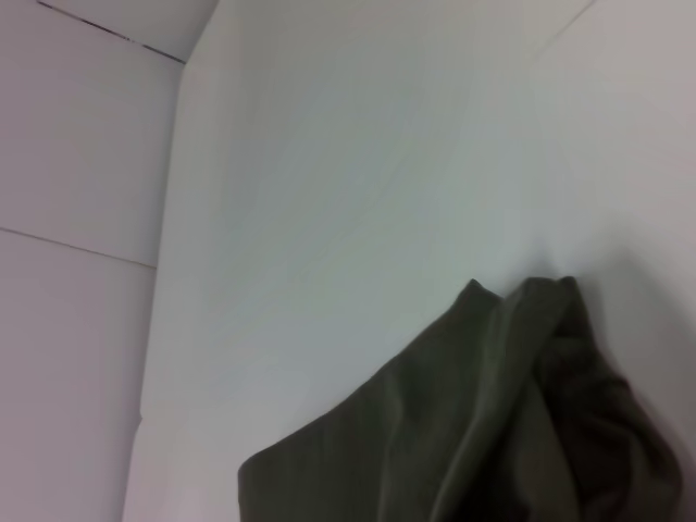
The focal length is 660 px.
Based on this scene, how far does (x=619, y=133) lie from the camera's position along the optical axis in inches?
10.68

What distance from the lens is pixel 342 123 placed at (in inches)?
20.03

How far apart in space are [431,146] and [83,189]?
685mm

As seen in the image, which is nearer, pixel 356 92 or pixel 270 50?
pixel 356 92

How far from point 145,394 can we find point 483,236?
612 millimetres

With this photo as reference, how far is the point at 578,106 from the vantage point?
296 mm

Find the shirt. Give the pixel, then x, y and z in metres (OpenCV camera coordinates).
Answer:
(488, 435), at (0.045, 0.058, 0.222)

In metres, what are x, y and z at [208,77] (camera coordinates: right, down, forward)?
(-0.204, -0.260, 0.926)

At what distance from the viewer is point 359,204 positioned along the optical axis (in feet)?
1.478

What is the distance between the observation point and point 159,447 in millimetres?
717

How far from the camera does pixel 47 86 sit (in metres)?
0.955

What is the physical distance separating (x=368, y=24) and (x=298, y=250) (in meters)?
0.184

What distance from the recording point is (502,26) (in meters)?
0.360

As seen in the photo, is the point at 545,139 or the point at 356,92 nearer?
the point at 545,139

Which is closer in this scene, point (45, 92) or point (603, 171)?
point (603, 171)

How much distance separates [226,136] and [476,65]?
465 millimetres

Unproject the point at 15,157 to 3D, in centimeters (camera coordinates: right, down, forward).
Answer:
(-45.3, -14.3, 89.1)

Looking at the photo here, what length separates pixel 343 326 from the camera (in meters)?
0.428
